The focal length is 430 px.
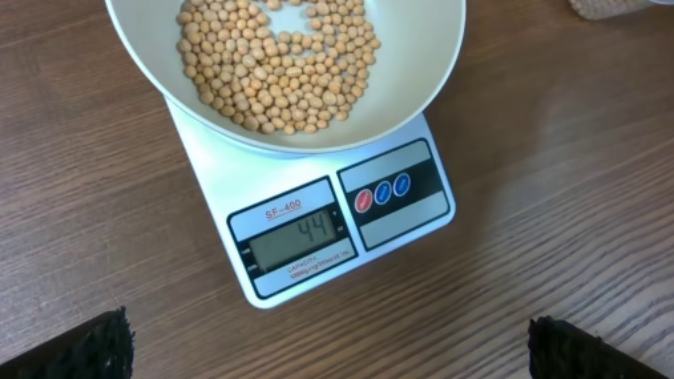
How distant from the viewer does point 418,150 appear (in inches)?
11.37

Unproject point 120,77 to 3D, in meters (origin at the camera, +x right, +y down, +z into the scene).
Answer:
(-0.135, -0.070, 0.268)

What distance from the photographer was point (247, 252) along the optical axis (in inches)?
10.14

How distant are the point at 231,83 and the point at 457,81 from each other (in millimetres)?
177

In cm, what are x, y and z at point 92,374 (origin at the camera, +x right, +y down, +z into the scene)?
(-4.7, 3.5, 8.2)

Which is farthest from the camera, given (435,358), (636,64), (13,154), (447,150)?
(636,64)

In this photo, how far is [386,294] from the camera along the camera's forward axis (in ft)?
0.962

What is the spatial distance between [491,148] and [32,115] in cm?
30.6

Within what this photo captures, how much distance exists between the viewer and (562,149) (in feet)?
1.124

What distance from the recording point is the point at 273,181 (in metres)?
0.262

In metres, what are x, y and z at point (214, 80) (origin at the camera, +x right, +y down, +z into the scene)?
(-0.066, -0.059, 0.232)

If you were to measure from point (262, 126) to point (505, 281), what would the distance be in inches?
8.26

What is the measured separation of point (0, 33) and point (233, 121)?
15.5 cm

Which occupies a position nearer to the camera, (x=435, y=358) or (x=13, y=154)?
(x=13, y=154)

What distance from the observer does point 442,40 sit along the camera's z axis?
0.221 metres

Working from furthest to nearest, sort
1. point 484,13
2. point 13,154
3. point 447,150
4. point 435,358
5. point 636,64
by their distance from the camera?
1. point 636,64
2. point 484,13
3. point 447,150
4. point 435,358
5. point 13,154

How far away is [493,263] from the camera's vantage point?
0.315 m

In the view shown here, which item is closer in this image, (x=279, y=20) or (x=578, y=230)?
(x=279, y=20)

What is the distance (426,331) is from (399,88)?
0.548 feet

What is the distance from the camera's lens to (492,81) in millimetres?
334

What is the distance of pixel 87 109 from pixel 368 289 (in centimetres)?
21.0

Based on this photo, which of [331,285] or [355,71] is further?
[331,285]

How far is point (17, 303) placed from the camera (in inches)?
9.50
